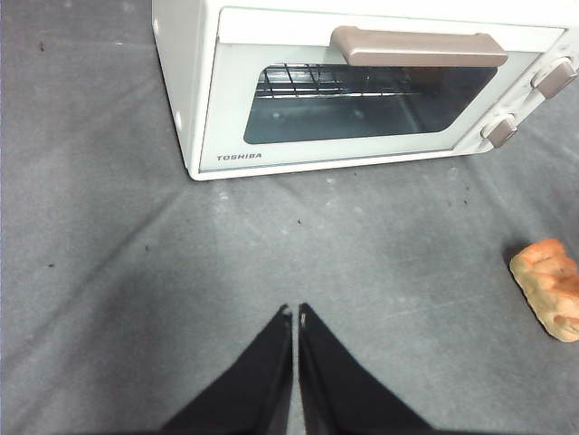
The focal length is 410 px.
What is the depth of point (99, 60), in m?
0.435
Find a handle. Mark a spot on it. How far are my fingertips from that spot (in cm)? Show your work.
Where the fingertips would meet: at (295, 300), depth ≈ 13.3 cm
Handle: at (363, 47), depth ≈ 25.9 cm
Forward = object depth − fingertip depth = 25.9 − 13.3 = 12.6 cm
Right of the fingertips ≈ 4.2 cm
Down from the fingertips ≈ -13.4 cm
Distance = √(forward² + right² + down²) = √(12.6² + 4.2² + (-13.4)²) = 18.9 cm
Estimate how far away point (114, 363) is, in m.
0.301
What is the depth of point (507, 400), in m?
0.378
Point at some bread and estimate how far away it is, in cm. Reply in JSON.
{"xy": [544, 271], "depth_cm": 42.3}
